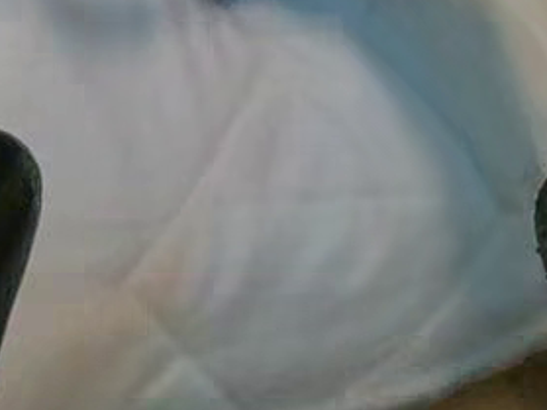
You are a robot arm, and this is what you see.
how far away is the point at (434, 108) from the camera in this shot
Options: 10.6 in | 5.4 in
10.6 in

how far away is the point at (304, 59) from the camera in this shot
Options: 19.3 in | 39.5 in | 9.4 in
9.4 in

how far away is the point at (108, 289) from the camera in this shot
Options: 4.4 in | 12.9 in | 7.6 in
7.6 in

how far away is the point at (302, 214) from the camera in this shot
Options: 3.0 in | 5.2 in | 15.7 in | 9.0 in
9.0 in

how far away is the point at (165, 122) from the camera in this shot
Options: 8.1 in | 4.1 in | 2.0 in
8.1 in

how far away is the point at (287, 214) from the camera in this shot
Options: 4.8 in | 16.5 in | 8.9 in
8.9 in

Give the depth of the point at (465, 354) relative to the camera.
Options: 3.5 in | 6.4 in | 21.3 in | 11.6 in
11.6 in

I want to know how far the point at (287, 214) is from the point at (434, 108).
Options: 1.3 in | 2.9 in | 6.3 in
2.9 in

